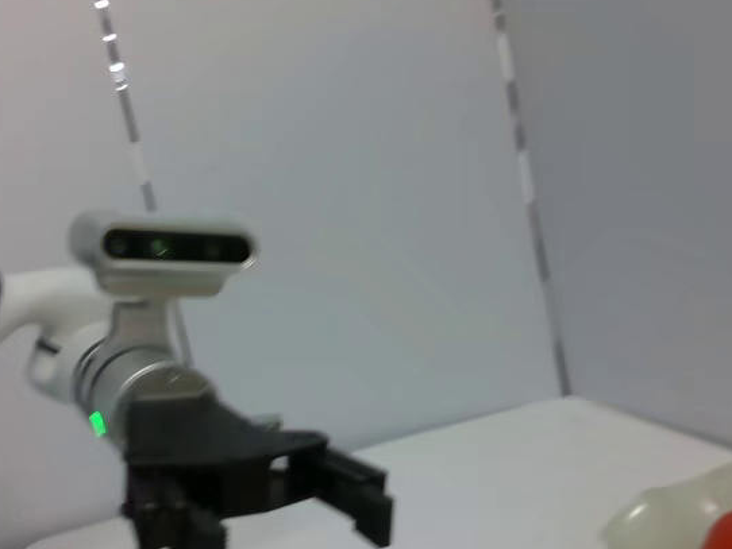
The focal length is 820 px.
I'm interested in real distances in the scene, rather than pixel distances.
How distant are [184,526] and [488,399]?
62.9 cm

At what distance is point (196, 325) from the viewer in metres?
0.833

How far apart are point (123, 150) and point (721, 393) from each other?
590 mm

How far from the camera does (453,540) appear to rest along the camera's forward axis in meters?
0.613

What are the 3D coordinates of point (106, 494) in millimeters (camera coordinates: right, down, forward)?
(-261, 222, 820)

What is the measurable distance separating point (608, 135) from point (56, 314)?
20.12 inches

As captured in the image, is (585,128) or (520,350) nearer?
(585,128)

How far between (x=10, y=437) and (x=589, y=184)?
24.21 inches

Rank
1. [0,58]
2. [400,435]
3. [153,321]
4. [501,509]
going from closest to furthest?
[153,321]
[501,509]
[0,58]
[400,435]

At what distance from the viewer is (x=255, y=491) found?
1.172 ft

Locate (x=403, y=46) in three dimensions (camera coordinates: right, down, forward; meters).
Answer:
(0.039, -0.240, 0.871)

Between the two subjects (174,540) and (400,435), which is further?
(400,435)

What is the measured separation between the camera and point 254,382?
851 mm

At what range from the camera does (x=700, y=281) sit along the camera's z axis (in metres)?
0.688

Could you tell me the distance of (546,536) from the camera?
593mm

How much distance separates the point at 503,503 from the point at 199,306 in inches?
14.24

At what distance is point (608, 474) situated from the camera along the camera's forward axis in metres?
0.687

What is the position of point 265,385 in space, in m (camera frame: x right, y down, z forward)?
(-0.106, 0.116, 0.854)

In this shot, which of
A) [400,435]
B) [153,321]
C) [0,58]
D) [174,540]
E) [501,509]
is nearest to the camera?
[174,540]

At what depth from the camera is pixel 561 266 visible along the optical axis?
88.8cm

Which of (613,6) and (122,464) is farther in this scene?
(122,464)

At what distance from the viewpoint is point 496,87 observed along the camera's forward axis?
899 millimetres

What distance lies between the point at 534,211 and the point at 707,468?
348 millimetres
